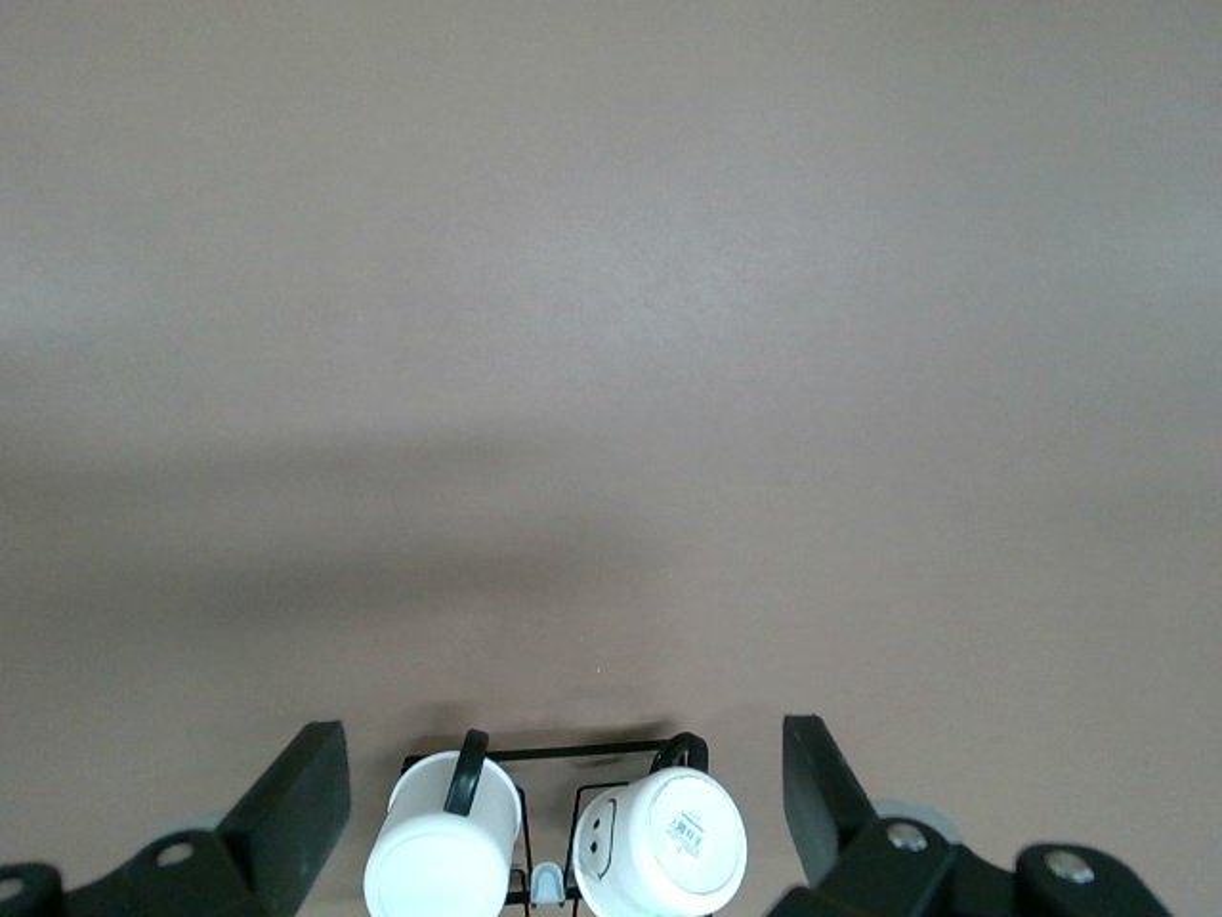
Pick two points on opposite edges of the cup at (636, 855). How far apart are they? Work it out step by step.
True size ~ 12.1 cm
Edges: (579, 885), (733, 805)
Apparent size = sqrt((733 - 579)**2 + (885 - 805)**2) = 174 px
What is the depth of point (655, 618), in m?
0.59
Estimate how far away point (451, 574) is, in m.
0.57
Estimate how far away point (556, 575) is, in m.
0.58
